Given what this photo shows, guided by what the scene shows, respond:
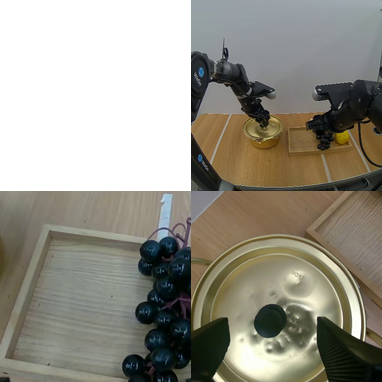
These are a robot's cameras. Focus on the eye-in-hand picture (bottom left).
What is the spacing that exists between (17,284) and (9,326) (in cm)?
6.4

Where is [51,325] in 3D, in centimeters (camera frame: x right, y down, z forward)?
(-4.2, 3.8, 30.7)

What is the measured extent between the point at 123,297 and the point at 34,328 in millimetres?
93

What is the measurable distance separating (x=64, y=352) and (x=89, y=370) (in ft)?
0.10

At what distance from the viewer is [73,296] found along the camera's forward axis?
1.053ft

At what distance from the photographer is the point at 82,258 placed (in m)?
0.34

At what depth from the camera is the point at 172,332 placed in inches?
9.70

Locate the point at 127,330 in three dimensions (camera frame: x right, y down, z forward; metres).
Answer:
(0.031, 0.043, 0.297)

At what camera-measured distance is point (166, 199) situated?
0.39 metres

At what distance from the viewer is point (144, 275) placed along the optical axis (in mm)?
324

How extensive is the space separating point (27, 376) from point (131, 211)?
0.740ft

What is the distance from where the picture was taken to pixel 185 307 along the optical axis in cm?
26.6

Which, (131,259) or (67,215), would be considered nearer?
(131,259)

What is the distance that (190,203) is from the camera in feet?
1.24

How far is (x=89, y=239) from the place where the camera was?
1.123 feet

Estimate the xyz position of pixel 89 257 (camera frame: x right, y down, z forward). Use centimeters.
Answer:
(-0.5, -3.1, 34.1)

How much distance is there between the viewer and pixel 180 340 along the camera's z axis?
241mm

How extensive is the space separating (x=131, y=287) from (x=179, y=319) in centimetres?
8.2

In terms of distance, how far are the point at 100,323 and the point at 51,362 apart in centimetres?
5.9

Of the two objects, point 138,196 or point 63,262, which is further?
point 138,196
